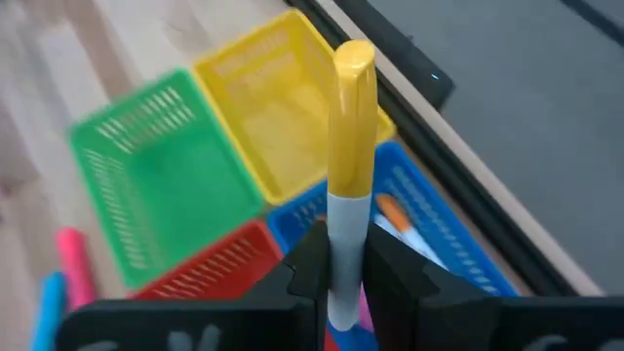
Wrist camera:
(1) Give me the depth of the orange marker at (391, 211). Answer in metres.
Solution: about 0.268 m
(2) what is distance between the blue basket at (444, 229) and the orange marker at (391, 211)
Answer in metres.
Solution: about 0.046 m
(3) Of the yellow-capped marker at (352, 146) and the blue basket at (444, 229), which one is farther from the camera?
Solution: the blue basket
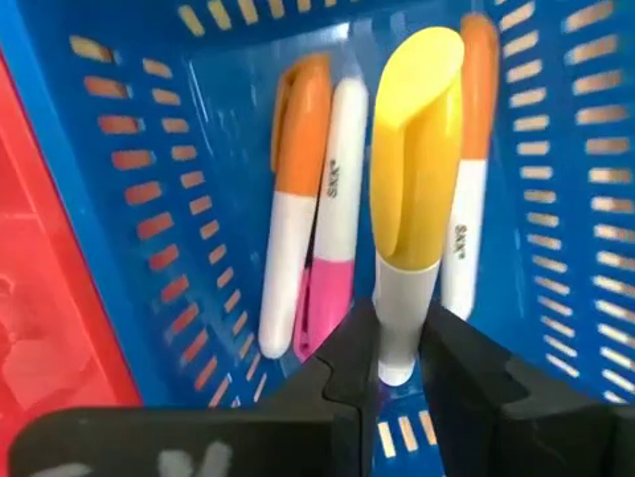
(4) Give me the depth of the blue basket at (130, 252). Answer in metres.
Solution: about 0.082 m
(5) what is distance between the spot at pixel (421, 47) and the yellow cap at (414, 146)
Answer in metres.
Solution: about 0.013 m
(6) Of the spot at pixel (562, 306) and the spot at pixel (338, 404), which one is farther from the camera?
Solution: the spot at pixel (562, 306)
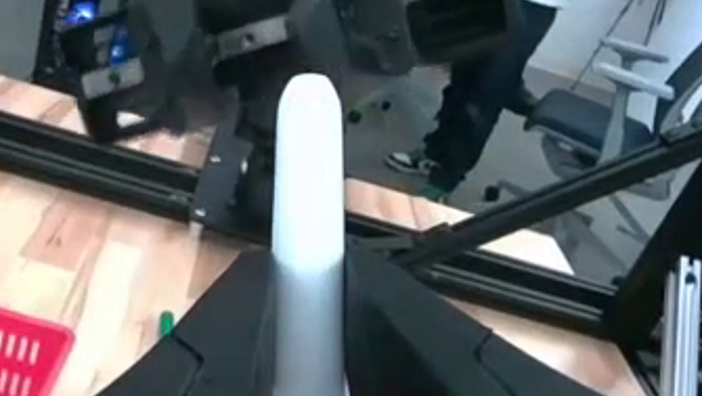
(7) Give me the depth of the pink-and-white marker at (304, 235). Answer in metres.
Solution: about 0.100 m
(8) what is distance between the pink-and-white marker at (304, 235) and the spot at pixel (459, 376)
Answer in metres.
Solution: about 0.037 m
(9) Of the spot at pixel (42, 120) and the spot at pixel (126, 321), which one is farther from the camera?
Solution: the spot at pixel (42, 120)
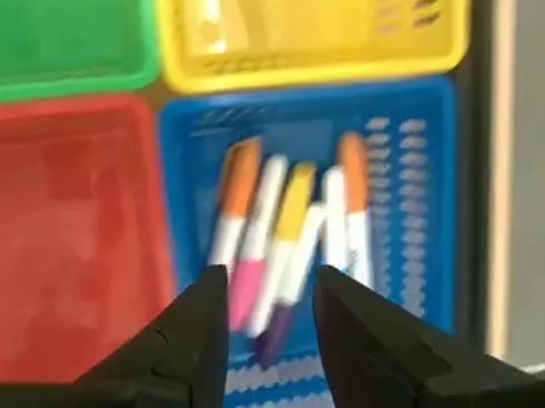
(10) Give me the depth of the spot at pixel (279, 190). Answer in metres.
Solution: about 0.230 m
(11) what is distance between the spot at pixel (236, 50) and the blue basket at (398, 228)
Answer in metres.
Solution: about 0.111 m
